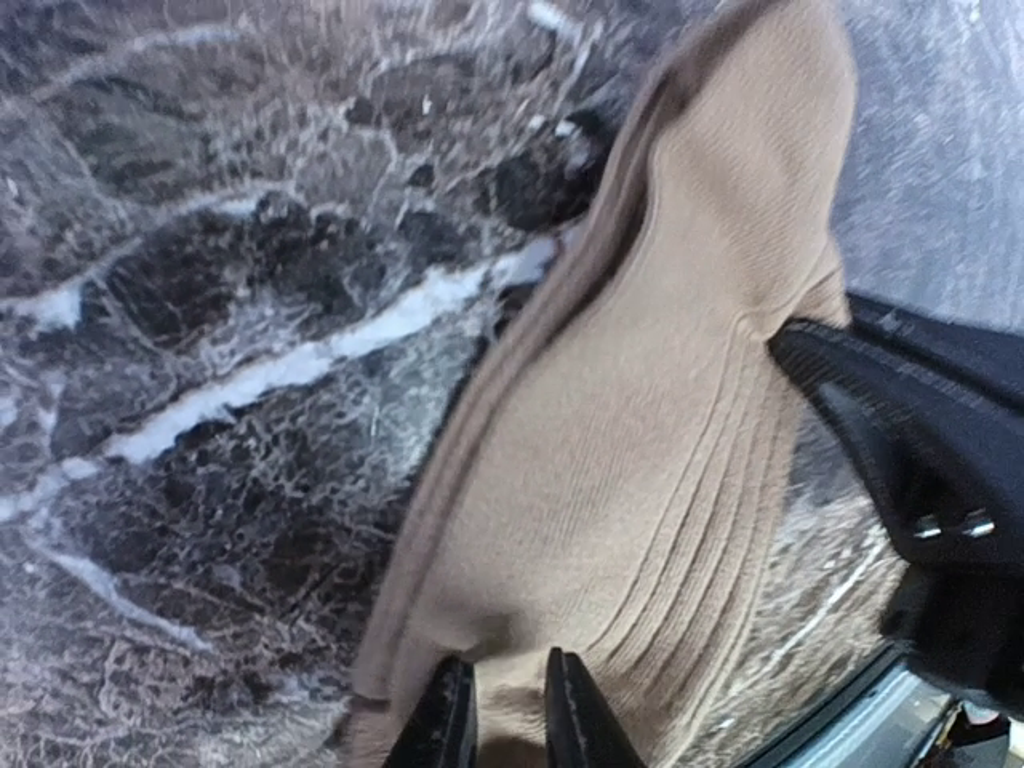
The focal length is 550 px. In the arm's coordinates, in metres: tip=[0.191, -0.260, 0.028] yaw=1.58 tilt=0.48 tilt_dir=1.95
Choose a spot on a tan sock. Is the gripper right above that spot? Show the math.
Tan sock: at (599, 500)
Going straight down, the gripper lands at: (480, 635)
Error right in the image: about 0.026 m
Error up in the image: about 0.025 m
Image right, in the arm's axes = (cos(yaw), sin(yaw)) = (cos(1.58), sin(1.58)) = (-0.009, 1.000)
Image up, in the arm's axes = (-sin(yaw), cos(yaw)) = (-1.000, -0.009)
Move = error right * image right + error up * image up = 0.026 * (-0.009, 1.000) + 0.025 * (-1.000, -0.009) = (-0.025, 0.026) m
New position = tip + move = (0.191, -0.260) + (-0.025, 0.026) = (0.166, -0.234) m
Distance to move = sqrt((-0.025)^2 + 0.026^2) = 0.036 m
Lined up (within 0.02 m)? 0.036 >= 0.02, so no
